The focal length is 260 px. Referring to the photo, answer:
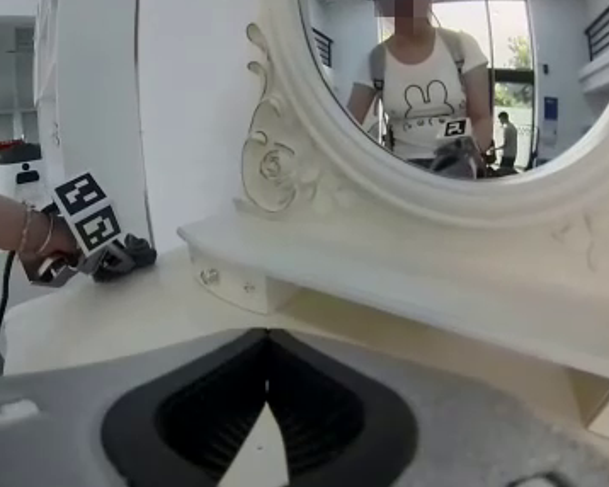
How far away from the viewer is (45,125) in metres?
0.80

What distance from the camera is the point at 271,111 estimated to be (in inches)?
13.91

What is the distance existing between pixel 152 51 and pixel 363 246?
76.0 centimetres

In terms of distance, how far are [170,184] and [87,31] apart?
542mm

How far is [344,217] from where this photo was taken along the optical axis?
0.36m

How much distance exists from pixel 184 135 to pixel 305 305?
48.3 cm

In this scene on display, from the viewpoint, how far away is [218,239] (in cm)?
35.1

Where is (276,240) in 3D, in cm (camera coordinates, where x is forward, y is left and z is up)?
(35.8, 3.9, 0.3)

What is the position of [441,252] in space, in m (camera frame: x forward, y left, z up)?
(0.299, -0.164, -0.014)

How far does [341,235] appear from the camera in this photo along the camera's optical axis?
0.36 metres

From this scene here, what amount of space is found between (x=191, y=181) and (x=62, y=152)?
408mm

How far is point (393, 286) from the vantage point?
0.26 m

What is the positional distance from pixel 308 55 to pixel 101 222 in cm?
36.2

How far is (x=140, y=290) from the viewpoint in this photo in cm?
36.9

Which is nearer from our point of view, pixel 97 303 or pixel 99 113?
pixel 97 303

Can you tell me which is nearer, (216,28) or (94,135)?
(216,28)

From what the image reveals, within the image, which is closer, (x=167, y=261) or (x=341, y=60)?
(x=341, y=60)

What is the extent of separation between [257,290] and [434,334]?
0.760 feet

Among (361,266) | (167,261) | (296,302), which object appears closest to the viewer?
(361,266)

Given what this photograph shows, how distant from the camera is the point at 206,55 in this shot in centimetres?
41.7

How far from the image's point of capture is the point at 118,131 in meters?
0.62

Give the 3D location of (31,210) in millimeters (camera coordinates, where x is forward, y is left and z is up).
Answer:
(213, 333, 27)

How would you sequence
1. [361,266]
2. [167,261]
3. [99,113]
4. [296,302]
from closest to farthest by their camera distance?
[361,266], [296,302], [167,261], [99,113]
